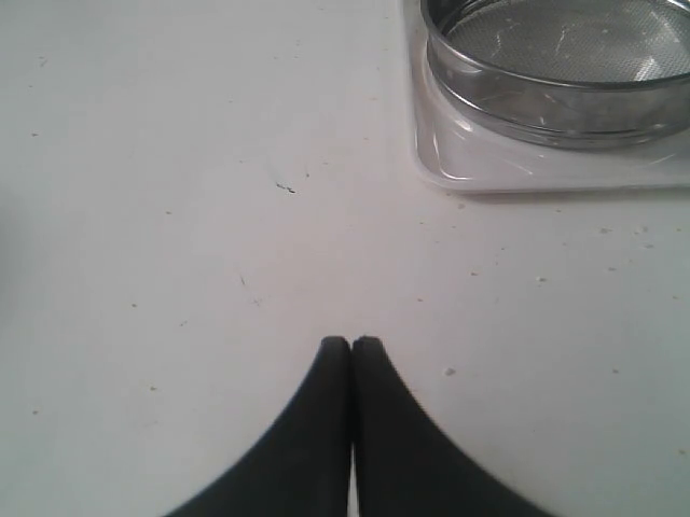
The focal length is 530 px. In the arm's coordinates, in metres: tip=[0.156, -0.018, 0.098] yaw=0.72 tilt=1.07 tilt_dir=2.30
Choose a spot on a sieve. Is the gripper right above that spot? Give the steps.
Sieve: at (562, 88)
Where the gripper would land: (351, 503)
Offset right in the picture ≈ 0.111 m
Offset up in the picture ≈ 0.186 m
Picture right, in the arm's axes = (cos(yaw), sin(yaw)) = (cos(0.72), sin(0.72)) = (0.752, 0.659)
Picture up, in the arm's axes = (-sin(yaw), cos(yaw)) = (-0.659, 0.752)
Move = offset right · picture right + offset up · picture up = 0.111 · (0.752, 0.659) + 0.186 · (-0.659, 0.752) = (-0.039, 0.213) m
New position = tip + move = (0.156, -0.018) + (-0.039, 0.213) = (0.117, 0.195) m
Distance to move = √((-0.039)² + 0.213²) = 0.217 m
Lined up (within 0.02 m)? 0.217 ≥ 0.02, so no
